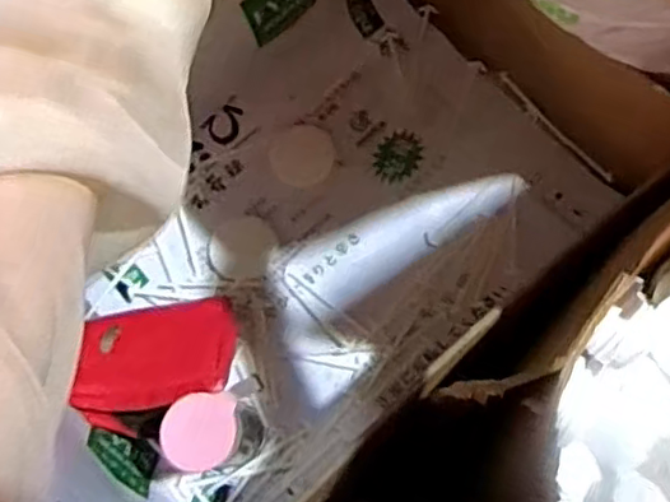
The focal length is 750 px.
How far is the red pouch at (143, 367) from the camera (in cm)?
83.9
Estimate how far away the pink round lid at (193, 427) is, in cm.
68.3
